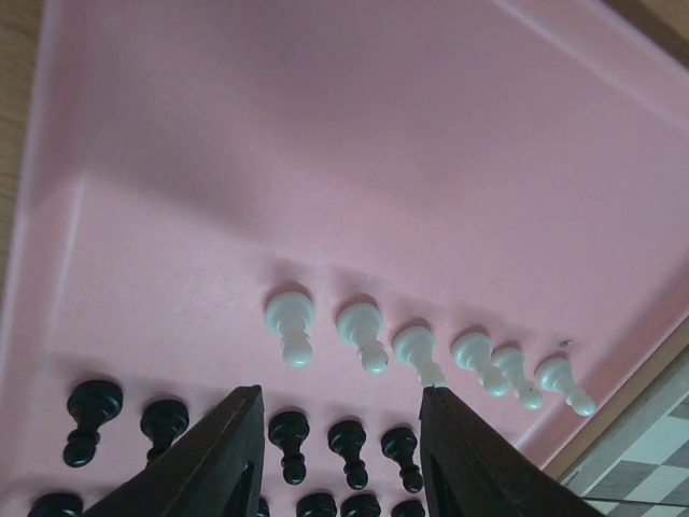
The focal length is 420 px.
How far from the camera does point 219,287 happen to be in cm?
12.5

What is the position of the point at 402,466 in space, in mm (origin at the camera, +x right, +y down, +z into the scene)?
(25, 84, 171)

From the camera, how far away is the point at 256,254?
12.2 cm

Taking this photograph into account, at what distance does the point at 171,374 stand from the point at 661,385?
188mm

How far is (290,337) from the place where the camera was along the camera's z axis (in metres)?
0.124

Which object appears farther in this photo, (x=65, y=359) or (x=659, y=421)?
(x=659, y=421)

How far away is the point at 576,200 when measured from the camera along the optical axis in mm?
138

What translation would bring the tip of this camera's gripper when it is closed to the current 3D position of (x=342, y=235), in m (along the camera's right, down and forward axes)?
(0.000, -0.042, 0.030)

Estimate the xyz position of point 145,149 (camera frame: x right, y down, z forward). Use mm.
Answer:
(-47, -27, 101)

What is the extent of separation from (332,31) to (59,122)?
0.064 metres

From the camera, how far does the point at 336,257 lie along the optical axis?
0.422ft

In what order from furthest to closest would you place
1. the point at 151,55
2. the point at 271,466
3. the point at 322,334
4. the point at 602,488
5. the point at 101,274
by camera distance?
the point at 602,488 → the point at 271,466 → the point at 322,334 → the point at 101,274 → the point at 151,55

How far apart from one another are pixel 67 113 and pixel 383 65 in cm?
7.3

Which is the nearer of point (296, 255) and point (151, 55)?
point (151, 55)

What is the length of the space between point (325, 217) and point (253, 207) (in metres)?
0.021

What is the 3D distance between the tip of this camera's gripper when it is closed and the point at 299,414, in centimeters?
7.0

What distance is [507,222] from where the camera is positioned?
0.137 m

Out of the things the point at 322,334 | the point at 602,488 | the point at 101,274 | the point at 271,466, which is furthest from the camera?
the point at 602,488

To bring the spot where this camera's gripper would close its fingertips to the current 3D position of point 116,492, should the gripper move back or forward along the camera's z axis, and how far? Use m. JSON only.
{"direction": "back", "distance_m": 0.042}

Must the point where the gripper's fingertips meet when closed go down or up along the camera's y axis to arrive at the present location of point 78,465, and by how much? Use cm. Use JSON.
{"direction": "down", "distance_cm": 2.3}

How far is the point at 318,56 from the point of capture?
0.099 metres

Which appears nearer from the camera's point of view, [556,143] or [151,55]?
[151,55]

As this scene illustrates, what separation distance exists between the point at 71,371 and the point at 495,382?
13.6 centimetres

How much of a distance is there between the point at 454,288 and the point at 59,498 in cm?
16.2

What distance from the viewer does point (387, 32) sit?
0.328ft

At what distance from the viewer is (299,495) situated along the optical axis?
0.615 feet

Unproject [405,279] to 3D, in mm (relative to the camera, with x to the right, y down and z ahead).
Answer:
(21, 6, 139)
